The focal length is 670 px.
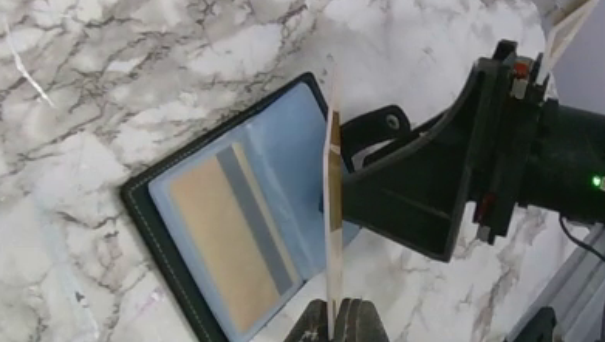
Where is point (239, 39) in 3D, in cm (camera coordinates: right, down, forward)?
(-3.4, -7.2, 38.5)

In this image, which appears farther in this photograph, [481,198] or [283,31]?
[283,31]

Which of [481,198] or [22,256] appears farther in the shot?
[481,198]

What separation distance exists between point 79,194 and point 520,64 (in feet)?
0.686

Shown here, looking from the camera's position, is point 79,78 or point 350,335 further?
point 79,78

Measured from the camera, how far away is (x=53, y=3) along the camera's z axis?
0.307m

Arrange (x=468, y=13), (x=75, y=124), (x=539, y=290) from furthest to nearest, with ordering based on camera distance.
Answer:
1. (x=539, y=290)
2. (x=468, y=13)
3. (x=75, y=124)

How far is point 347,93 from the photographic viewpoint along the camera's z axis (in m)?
0.448

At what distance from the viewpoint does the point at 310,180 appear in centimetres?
39.4

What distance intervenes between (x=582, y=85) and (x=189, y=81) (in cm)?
54.0

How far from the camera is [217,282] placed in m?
0.335

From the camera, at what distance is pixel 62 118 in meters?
0.301

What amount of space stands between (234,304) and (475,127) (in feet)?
0.486

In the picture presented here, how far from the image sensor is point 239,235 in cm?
35.0

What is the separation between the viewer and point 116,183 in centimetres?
31.5

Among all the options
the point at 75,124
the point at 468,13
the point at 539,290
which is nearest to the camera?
the point at 75,124

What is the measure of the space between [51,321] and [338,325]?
7.80 inches

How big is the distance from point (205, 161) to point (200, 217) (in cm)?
2.9

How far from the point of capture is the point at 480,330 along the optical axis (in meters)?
0.535

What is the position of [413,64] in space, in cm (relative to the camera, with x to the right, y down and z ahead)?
(8.6, -8.1, 51.4)

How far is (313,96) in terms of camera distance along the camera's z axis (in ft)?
1.365

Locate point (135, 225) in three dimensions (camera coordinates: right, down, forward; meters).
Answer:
(-0.076, 0.026, 0.318)

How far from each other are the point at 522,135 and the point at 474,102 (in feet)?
0.093
